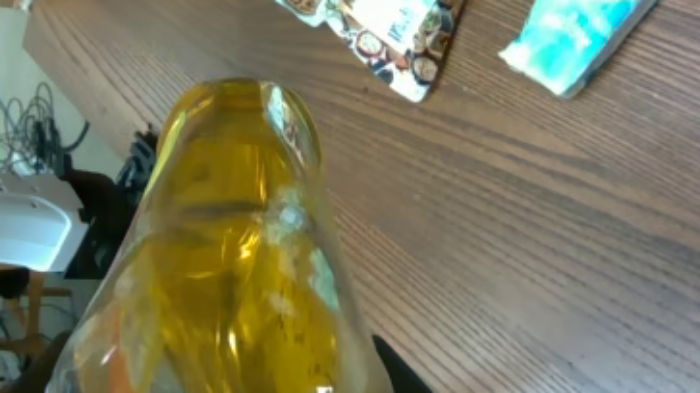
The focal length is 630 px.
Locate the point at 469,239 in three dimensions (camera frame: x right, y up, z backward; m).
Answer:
(0.076, -0.027, -0.436)

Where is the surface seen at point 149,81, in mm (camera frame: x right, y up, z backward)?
(-228, 130, -679)

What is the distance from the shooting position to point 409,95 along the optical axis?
441 mm

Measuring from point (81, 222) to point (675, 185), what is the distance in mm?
392

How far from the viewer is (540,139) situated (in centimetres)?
40.2

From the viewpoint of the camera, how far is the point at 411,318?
0.467 meters

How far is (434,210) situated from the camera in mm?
452

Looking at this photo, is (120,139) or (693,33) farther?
(120,139)

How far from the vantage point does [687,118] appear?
1.160 feet

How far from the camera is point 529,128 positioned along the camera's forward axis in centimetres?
40.6

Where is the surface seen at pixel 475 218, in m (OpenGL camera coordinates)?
(0.079, -0.013, -0.433)

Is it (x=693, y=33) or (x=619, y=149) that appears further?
(x=619, y=149)

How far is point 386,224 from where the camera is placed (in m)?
0.478

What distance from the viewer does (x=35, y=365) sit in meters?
0.083

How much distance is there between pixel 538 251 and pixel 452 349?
9.3 cm

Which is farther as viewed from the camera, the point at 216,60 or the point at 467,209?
the point at 216,60

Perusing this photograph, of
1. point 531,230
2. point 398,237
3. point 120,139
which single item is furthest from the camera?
point 120,139

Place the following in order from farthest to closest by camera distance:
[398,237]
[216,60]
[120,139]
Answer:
[120,139] → [216,60] → [398,237]

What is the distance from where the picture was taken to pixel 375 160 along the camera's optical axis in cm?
48.2

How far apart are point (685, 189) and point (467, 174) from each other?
123mm

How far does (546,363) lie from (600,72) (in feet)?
0.572

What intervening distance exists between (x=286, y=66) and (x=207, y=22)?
12.9 cm
